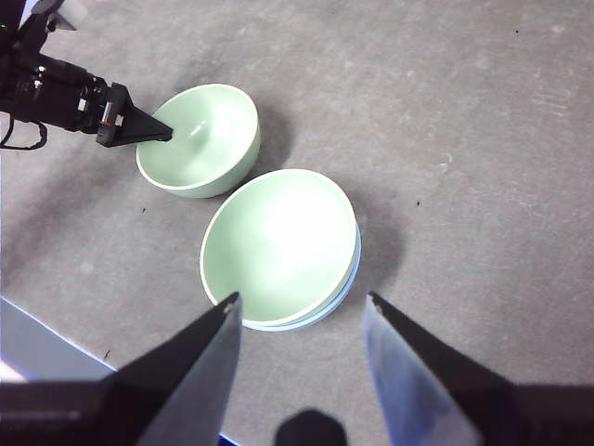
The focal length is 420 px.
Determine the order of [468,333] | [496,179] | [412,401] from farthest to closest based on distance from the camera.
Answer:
[496,179] > [468,333] > [412,401]

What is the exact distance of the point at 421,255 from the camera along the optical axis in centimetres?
37.3

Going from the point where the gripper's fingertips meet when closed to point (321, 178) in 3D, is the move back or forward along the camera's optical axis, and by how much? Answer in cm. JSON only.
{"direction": "forward", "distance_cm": 21.8}

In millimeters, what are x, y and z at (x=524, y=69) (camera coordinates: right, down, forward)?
(229, -159, 437)

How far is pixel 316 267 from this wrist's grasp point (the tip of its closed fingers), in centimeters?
23.9

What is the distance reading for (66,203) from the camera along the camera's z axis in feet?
1.68

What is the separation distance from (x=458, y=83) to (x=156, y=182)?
33.3cm

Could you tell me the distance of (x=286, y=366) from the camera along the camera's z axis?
35.7 cm

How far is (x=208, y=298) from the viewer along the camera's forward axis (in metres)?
0.41

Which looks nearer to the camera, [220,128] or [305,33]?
[220,128]

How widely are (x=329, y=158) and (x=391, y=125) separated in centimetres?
7.4

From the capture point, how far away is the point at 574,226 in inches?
13.86

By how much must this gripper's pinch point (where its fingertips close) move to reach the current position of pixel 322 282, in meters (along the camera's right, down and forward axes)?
(0.016, 0.027, 0.226)

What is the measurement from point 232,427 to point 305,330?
0.10m

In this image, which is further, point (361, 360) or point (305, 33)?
point (305, 33)

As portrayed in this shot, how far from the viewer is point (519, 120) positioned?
0.41m

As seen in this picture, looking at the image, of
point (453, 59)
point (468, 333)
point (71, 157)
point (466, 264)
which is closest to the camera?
point (468, 333)

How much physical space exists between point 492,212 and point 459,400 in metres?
0.34

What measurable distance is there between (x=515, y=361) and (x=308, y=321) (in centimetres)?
15.9

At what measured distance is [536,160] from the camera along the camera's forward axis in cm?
38.7

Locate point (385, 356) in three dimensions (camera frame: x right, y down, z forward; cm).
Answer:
(2.1, 3.5, 10.9)

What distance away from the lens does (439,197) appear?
395mm

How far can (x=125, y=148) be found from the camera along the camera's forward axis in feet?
1.75

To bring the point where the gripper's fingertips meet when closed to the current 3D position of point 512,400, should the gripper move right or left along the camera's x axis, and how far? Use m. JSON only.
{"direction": "right", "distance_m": 0.029}

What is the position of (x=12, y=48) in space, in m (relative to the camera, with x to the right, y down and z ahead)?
(-0.243, -0.144, 0.347)

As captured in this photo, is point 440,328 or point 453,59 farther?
point 453,59

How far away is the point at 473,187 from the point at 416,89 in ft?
0.45
